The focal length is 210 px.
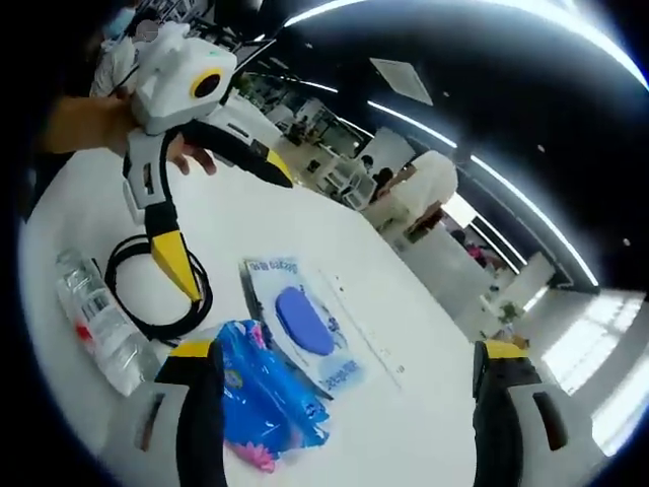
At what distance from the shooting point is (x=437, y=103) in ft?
8.96

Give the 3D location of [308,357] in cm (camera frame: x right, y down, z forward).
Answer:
(-4.2, 12.9, 22.8)

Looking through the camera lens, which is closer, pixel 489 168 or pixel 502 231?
pixel 489 168

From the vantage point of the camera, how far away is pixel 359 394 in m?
0.24

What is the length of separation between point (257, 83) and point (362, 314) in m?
5.84

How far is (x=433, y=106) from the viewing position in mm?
2878

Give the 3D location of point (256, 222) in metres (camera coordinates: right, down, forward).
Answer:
(-0.177, -0.050, 0.405)

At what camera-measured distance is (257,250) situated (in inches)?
13.66

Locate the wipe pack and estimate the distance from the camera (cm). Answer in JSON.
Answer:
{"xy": [305, 325], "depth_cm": 26.5}

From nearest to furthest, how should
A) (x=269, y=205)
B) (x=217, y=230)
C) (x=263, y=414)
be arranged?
(x=263, y=414), (x=217, y=230), (x=269, y=205)

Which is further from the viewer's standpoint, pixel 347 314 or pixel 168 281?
pixel 347 314

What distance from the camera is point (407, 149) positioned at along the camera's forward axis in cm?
432.2

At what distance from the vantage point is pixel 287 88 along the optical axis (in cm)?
419.1

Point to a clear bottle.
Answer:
(96, 325)

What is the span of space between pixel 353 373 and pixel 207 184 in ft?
1.47

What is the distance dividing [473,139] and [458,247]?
3.01 metres

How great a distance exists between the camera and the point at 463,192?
4.22m

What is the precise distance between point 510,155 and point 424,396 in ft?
11.50

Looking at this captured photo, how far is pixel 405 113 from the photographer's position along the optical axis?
3778 millimetres
